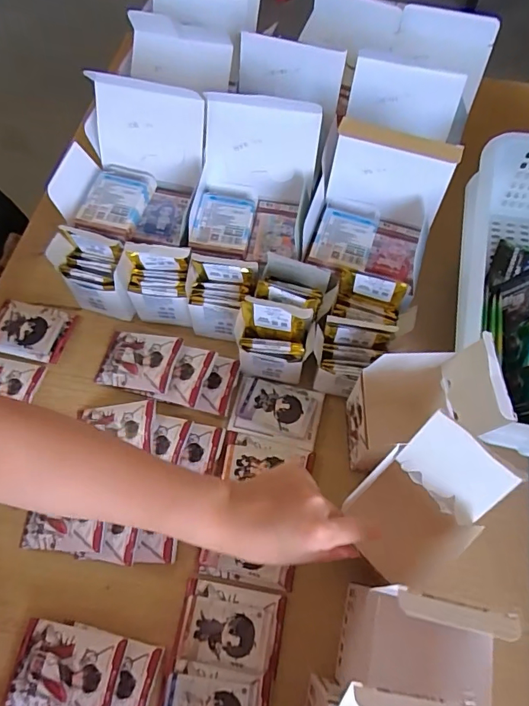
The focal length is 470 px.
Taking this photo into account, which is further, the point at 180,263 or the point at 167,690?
the point at 180,263

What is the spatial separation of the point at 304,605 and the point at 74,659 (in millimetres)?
224

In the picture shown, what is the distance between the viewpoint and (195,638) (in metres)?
0.45

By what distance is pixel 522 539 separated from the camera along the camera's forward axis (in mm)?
497

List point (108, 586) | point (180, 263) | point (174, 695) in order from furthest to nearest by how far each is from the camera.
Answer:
point (180, 263)
point (108, 586)
point (174, 695)

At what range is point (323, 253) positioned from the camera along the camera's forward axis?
1.783ft

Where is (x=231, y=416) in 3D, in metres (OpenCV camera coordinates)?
(-0.040, 0.077, 0.558)

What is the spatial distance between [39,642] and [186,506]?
0.24m

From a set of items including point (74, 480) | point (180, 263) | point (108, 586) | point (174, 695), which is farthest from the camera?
point (180, 263)

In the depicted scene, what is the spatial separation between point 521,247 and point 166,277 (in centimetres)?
44.3

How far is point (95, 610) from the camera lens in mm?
476

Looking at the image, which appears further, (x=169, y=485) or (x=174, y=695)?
(x=174, y=695)

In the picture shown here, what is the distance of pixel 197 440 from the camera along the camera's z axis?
539 mm

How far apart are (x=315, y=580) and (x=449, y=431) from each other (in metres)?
0.22

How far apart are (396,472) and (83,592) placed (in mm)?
346

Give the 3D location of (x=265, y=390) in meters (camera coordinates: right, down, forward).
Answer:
(0.002, 0.045, 0.566)

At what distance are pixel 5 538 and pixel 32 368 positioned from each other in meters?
0.20

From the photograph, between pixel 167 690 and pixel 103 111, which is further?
pixel 103 111

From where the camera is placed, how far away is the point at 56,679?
0.43 meters

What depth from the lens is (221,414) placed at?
1.836 feet

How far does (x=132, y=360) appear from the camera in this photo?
0.58 m

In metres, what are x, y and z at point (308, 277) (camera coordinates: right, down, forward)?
(0.051, -0.088, 0.542)

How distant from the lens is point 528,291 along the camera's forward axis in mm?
503
